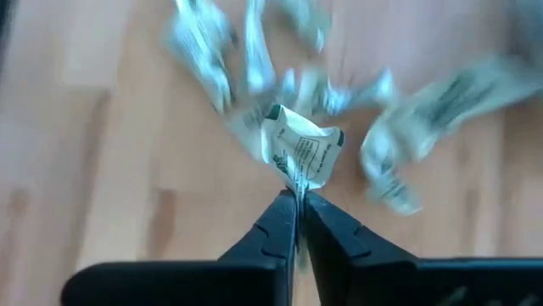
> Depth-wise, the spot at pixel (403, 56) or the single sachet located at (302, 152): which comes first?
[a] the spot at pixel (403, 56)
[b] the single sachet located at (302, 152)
b
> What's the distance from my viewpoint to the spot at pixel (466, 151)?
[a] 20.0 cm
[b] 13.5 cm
b
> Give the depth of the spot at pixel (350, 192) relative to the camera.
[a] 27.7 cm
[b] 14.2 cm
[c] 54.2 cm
b
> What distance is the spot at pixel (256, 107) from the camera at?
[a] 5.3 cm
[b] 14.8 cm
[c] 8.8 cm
b
